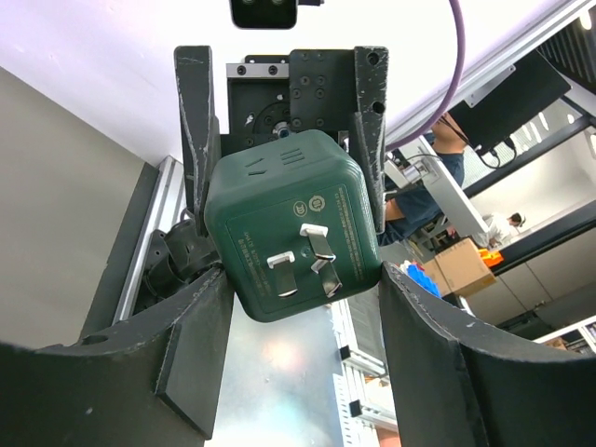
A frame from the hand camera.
Q: How far into the scene is point (x=571, y=300), counting from the camera (mm)?
A: Approximately 3998 millimetres.
Q: Please report how much more distance separates the camera from point (x=567, y=322) than from point (x=409, y=160). Answer in mm.
A: Approximately 2899 millimetres.
Q: Less than 300 millimetres between the lens and point (x=131, y=37)?
A: No.
Q: How far does point (x=266, y=424) lie from the point of view of this shot (mm)?
A: Approximately 568 millimetres.
Q: Which lies at a shorter distance from the camera: point (x=573, y=333) or point (x=179, y=369)?
A: Point (x=179, y=369).
Q: Q: distance between point (x=266, y=424) and point (x=571, y=300) (mm)?
A: Approximately 4616 millimetres.
